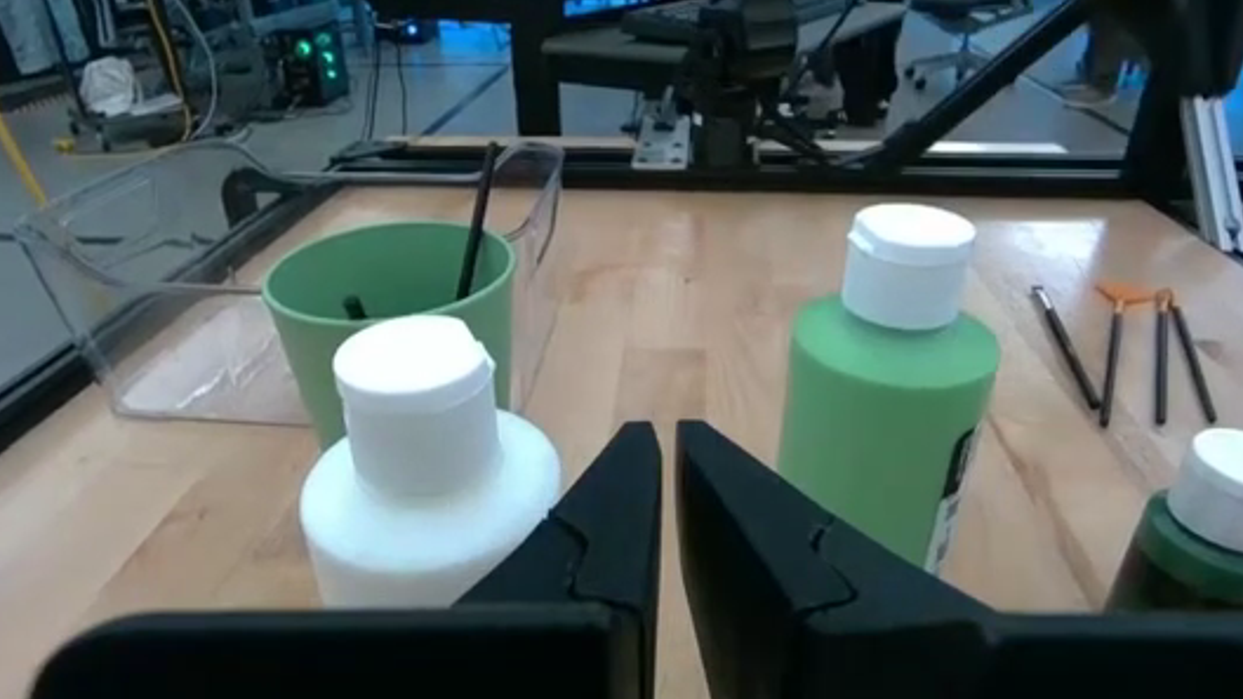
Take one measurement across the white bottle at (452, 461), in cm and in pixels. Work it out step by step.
True size ≈ 4.6 cm
Edge pixels: (318, 461), (559, 461)
Apparent size = 559 - 318 = 241 px
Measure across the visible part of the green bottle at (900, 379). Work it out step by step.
True size ≈ 4.6 cm
Edge pixels: (791, 349), (986, 404)
Apparent size = √((986 - 791)² + (404 - 349)²) = 203 px
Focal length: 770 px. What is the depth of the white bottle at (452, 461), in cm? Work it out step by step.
Distance = focal length · true size / apparent size = 770 · 4.6 / 241 = 14.7 cm
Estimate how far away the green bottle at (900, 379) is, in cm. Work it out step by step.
Distance = focal length · true size / apparent size = 770 · 4.6 / 203 = 17.4 cm
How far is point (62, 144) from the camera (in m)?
3.63
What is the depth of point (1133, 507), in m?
0.32
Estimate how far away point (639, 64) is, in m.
0.98
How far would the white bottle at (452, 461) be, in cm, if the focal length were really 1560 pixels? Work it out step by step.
Distance = focal length · true size / apparent size = 1560 · 4.6 / 241 = 29.8 cm
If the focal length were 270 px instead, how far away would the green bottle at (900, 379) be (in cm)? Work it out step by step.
Distance = focal length · true size / apparent size = 270 · 4.6 / 203 = 6.1 cm
